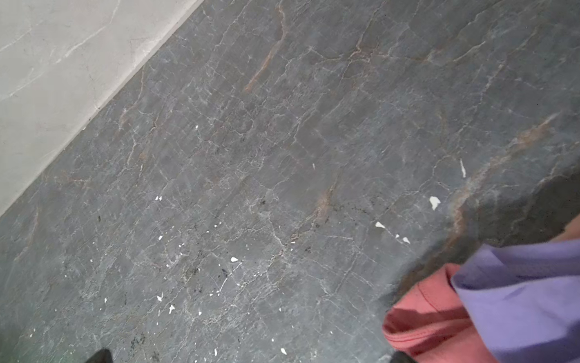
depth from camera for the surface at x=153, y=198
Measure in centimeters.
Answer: 37.3 centimeters
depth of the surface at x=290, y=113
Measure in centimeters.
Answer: 32.4 centimeters
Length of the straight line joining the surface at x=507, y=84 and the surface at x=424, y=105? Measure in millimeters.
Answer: 58 millimeters
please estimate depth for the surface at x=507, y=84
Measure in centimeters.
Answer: 26.0 centimeters
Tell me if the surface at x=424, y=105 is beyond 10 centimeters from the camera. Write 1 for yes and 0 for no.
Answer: 1
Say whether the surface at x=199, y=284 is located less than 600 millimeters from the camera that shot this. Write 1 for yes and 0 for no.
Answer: 1
